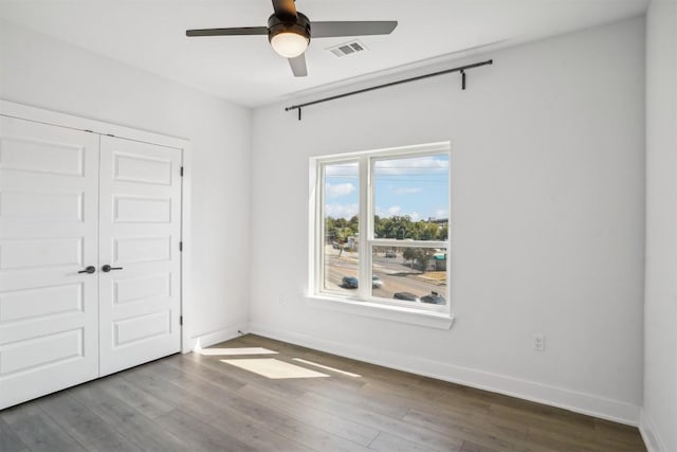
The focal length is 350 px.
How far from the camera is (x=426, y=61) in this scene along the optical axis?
3037 mm

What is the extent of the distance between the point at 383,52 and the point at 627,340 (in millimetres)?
2791

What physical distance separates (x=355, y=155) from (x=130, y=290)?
255 cm

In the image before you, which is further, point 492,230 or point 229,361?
point 229,361

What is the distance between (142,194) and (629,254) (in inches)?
157

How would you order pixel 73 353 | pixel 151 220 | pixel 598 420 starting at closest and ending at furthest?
pixel 598 420, pixel 73 353, pixel 151 220

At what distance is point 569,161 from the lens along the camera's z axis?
8.38ft

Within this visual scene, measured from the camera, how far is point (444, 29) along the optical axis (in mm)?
2529

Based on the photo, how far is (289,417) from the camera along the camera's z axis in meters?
2.45

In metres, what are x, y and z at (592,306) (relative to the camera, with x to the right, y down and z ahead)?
(1.82, 0.57, 2.48)

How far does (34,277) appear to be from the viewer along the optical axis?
2629 mm

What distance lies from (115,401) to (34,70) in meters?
2.59

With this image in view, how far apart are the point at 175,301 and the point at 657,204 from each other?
4.02 metres

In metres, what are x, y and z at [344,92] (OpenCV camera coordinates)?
(0.06, -1.39, 3.62)

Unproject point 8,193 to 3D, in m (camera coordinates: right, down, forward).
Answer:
(-2.38, -0.24, 2.51)

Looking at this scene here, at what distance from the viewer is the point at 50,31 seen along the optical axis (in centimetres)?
263

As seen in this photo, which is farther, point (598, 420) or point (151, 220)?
point (151, 220)

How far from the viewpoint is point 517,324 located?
2.74 m

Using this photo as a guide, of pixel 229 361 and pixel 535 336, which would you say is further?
pixel 229 361

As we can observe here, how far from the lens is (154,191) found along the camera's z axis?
341 centimetres

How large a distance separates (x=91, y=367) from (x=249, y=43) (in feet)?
9.86

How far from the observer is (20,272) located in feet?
8.40

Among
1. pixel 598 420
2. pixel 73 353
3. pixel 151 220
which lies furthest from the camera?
pixel 151 220
